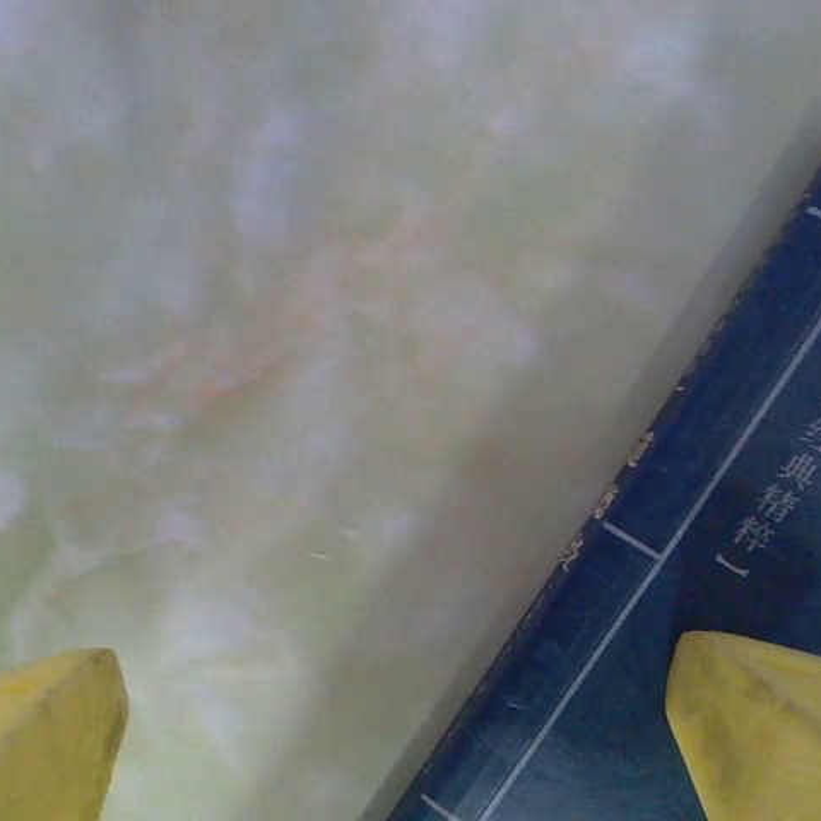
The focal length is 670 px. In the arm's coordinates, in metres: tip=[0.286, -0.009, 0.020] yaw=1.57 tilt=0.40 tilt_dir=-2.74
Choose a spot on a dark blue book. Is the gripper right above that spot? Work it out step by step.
Dark blue book: at (756, 565)
Spot straight below the gripper: (408, 640)
Error right in the image ≈ 0.049 m
Error up in the image ≈ 0.014 m
Image right, in the arm's axes = (cos(yaw), sin(yaw)) = (cos(1.57), sin(1.57)) = (0.001, 1.000)
Image up, in the arm's axes = (-sin(yaw), cos(yaw)) = (-1.000, 0.001)
Move = error right × image right + error up × image up = 0.049 × (0.001, 1.000) + 0.014 × (-1.000, 0.001) = (-0.014, 0.049) m
Goal = tip + move = (0.286, -0.009) + (-0.014, 0.049) = (0.272, 0.040) m
Distance to move = √((-0.014)² + 0.049²) = 0.051 m
Lined up (within 0.02 m)? 0.051 ≥ 0.02, so no
